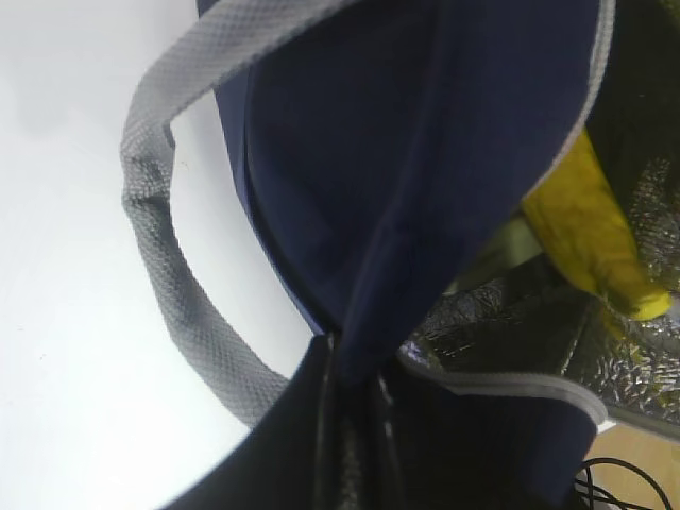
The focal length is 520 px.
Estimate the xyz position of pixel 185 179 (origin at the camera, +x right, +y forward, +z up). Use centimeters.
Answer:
(-8.6, 29.2, 3.3)

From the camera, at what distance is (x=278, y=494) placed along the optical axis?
0.063m

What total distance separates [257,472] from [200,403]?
10.29 inches

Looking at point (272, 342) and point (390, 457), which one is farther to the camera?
point (272, 342)

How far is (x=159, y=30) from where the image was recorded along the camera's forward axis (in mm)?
276

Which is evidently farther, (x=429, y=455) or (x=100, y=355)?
(x=100, y=355)

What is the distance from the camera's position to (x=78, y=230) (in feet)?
0.921

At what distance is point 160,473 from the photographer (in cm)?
31.0

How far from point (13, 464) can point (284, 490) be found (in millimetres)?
301

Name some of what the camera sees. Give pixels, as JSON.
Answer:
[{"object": "banana", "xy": [585, 228]}]

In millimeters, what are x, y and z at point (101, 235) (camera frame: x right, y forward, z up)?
(-128, 284, 1)

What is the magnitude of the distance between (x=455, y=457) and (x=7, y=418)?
0.978 ft

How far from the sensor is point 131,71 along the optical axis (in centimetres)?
27.6

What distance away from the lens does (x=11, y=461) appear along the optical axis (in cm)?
29.0

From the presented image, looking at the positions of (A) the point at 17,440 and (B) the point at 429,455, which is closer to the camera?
(B) the point at 429,455

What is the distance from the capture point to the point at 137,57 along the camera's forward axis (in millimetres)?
275

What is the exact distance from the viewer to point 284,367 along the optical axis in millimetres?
323

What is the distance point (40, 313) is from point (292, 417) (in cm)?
25.1
